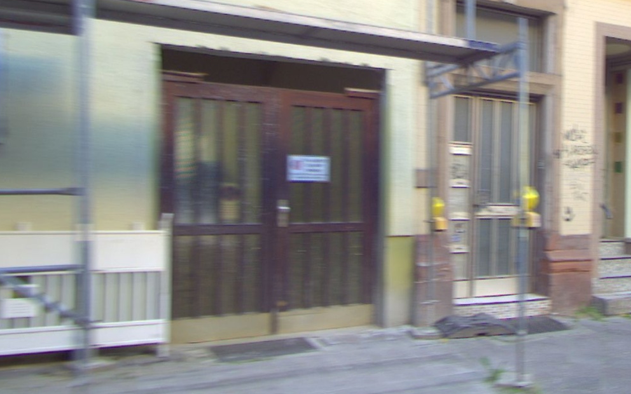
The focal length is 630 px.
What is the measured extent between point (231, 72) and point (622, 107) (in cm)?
639

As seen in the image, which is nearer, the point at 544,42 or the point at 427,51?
the point at 427,51

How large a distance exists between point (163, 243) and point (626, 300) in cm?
526

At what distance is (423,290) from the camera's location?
6.27 m

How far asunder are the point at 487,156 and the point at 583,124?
4.30 ft

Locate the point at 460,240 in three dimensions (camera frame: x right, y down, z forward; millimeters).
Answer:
(1635, 472, 6889)

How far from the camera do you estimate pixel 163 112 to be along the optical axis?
19.1 feet

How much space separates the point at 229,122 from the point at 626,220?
226 inches

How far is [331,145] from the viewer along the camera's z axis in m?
7.60

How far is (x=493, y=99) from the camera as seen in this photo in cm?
701

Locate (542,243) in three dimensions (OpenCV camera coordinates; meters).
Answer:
(2.65, 0.53, 7.02)

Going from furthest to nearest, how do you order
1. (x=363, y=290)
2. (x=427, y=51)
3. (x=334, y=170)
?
(x=334, y=170)
(x=363, y=290)
(x=427, y=51)

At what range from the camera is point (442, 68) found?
582 cm

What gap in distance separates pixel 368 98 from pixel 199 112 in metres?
1.69

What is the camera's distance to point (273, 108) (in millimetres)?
6121

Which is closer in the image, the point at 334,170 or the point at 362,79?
the point at 362,79

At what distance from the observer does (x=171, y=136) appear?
19.2ft

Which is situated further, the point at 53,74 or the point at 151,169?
the point at 151,169

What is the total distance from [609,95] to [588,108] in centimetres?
167

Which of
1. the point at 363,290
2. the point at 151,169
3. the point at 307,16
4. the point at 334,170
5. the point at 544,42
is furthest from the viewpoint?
the point at 334,170

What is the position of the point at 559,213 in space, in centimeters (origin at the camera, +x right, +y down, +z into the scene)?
(289, 19, 711)

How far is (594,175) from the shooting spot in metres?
7.22

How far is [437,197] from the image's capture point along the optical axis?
6.53m
